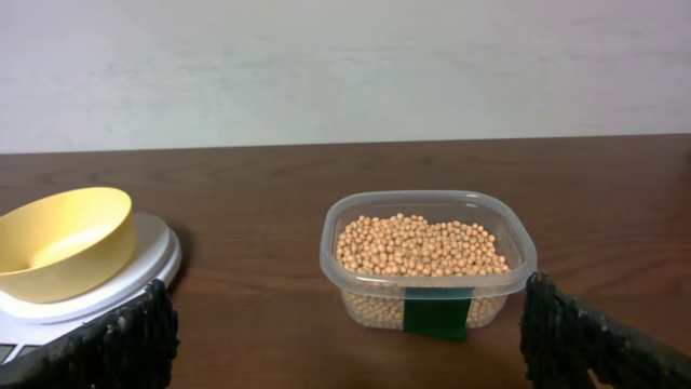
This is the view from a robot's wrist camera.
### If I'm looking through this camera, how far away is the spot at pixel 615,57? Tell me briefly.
Looks like 515 millimetres.

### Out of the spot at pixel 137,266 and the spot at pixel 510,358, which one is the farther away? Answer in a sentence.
I'd go with the spot at pixel 137,266.

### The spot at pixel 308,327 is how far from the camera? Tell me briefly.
Approximately 290 millimetres.

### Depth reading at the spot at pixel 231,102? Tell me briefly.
588 millimetres from the camera.

